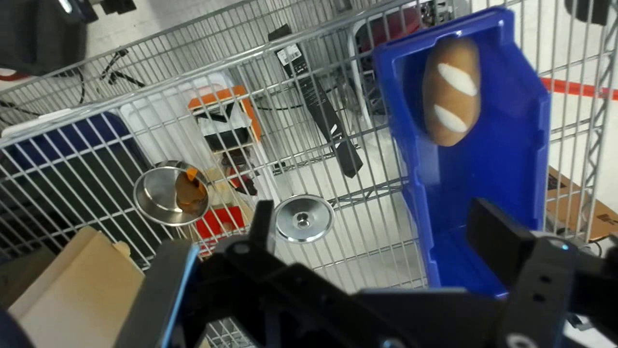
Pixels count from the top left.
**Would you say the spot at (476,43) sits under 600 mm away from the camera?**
yes

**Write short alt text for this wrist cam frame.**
A gripper camera looks down on a wire rack and a blue bin with a bread loaf in it.

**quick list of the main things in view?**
wire rack, blue bin, bread loaf, metal pot, round metal lid, long black strip, cardboard, black gripper parts

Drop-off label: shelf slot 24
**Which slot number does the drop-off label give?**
The label says slot 24.

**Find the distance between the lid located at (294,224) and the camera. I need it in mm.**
about 549 mm

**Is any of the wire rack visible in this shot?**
Yes, its metal bars run across much of the frame.

